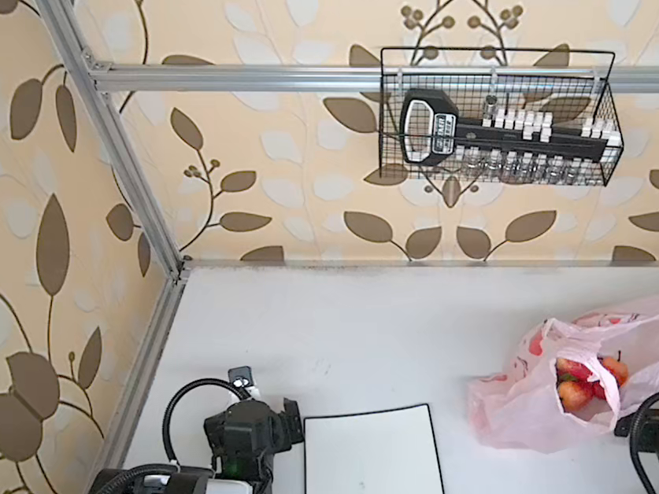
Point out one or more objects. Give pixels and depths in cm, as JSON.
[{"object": "pink plastic bag", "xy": [583, 367], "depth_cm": 63.3}, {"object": "black test tube rack", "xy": [432, 133], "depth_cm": 86.5}, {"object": "white square plate black rim", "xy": [361, 481], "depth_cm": 91.2}]
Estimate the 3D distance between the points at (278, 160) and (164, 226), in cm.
30.7
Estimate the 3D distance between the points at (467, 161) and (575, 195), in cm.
34.1
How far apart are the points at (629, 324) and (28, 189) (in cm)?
88.2
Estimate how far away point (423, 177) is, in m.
1.121
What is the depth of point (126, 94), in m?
0.982
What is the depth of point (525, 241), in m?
1.230
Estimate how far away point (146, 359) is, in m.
1.130
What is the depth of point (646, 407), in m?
0.725
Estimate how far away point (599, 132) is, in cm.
83.8
